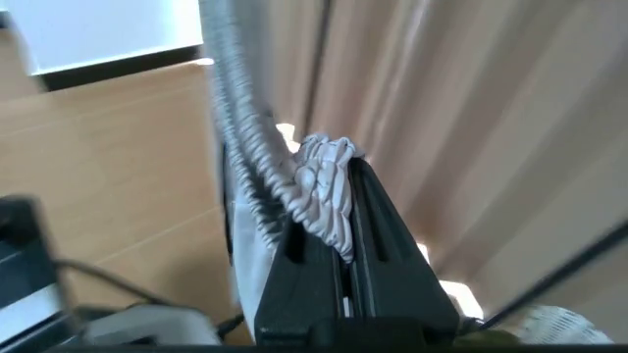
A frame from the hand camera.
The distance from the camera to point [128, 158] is 1355 millimetres.
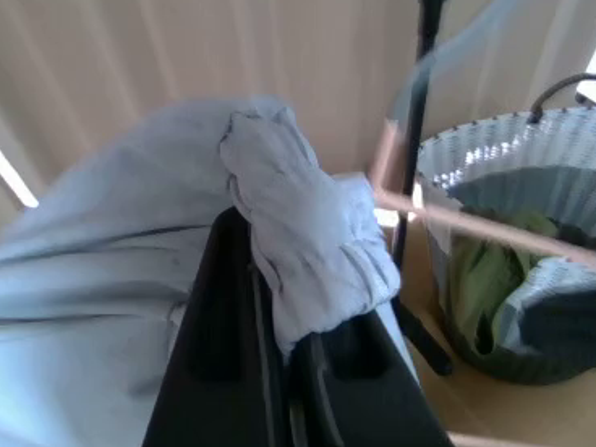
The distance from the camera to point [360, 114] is 1125 millimetres.
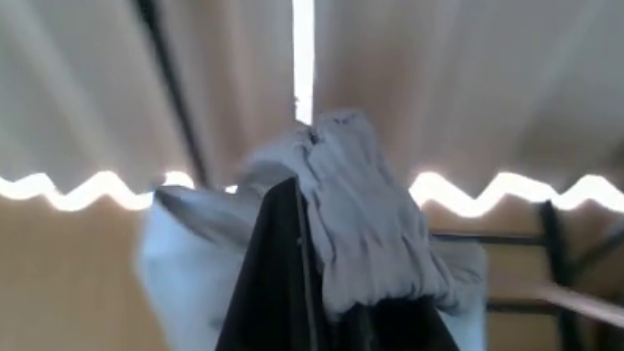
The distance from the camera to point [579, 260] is 1176 millimetres.
